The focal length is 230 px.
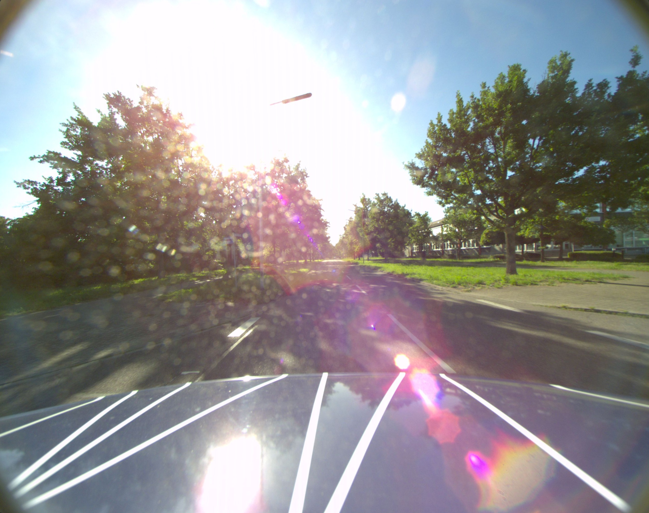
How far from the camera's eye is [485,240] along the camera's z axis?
25.7 m

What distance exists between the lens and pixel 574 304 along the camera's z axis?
6.87 metres

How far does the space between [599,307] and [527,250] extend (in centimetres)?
3071

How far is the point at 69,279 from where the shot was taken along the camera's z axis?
13561 mm

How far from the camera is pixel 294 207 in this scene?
754 inches

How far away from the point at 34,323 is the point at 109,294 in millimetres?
4974

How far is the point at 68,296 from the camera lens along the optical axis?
984 cm

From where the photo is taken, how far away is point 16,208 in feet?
39.0

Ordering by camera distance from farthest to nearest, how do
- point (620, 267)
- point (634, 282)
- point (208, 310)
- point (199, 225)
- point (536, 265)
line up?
point (199, 225), point (536, 265), point (620, 267), point (634, 282), point (208, 310)

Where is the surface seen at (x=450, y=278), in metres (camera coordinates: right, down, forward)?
(7.52, 1.17, 13.80)

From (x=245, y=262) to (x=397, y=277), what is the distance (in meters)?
35.3

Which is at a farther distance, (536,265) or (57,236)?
(536,265)

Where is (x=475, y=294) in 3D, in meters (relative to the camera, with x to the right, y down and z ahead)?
(5.96, 1.43, 9.09)

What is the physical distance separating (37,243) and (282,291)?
1506cm

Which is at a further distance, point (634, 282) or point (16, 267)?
point (16, 267)

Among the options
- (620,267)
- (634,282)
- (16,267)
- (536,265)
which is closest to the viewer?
(634,282)

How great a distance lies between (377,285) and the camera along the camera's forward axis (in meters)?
12.5

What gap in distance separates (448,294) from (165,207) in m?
17.7

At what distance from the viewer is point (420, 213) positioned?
1697 inches

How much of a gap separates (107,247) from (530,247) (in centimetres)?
4455

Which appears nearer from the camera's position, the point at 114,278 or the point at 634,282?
the point at 634,282

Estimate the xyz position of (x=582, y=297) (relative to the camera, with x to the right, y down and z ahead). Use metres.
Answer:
(8.54, 1.29, 7.60)

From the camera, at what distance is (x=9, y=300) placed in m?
9.48
